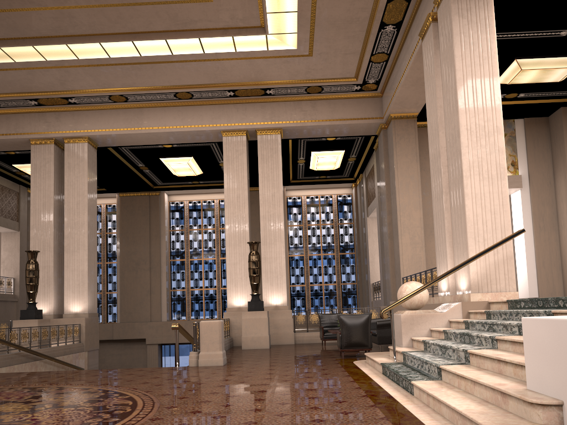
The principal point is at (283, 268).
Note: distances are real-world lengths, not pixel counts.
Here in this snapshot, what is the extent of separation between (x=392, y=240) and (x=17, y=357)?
9.98m

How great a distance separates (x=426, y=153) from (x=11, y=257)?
628 inches

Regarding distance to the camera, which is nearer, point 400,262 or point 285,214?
point 400,262

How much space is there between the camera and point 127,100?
46.7 ft

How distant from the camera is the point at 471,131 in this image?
782 cm

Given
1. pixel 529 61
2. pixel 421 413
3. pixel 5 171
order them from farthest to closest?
1. pixel 5 171
2. pixel 529 61
3. pixel 421 413

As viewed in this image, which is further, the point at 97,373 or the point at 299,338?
the point at 299,338

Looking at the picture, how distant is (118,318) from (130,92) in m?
10.5

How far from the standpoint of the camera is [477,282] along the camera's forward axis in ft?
25.0

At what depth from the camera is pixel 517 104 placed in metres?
13.6

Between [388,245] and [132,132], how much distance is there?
8.26 meters

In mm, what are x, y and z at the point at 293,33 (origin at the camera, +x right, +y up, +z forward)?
(237, 5430, 11266)

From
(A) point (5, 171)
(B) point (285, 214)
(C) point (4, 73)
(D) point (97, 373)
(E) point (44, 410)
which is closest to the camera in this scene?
(E) point (44, 410)

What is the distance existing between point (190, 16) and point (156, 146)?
6.00 meters

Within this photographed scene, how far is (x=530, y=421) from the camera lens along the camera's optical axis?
3150 millimetres

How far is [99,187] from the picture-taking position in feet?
68.4

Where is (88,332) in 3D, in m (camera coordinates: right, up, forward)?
(-5.63, -1.86, 14.10)

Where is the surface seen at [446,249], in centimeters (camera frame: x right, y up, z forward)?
(292, 33, 876)

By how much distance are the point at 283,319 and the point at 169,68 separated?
24.0 ft

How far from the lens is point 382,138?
47.4 feet

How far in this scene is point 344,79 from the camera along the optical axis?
13.5 meters

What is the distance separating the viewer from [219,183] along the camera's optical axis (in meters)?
20.9

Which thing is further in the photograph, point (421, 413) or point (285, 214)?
point (285, 214)
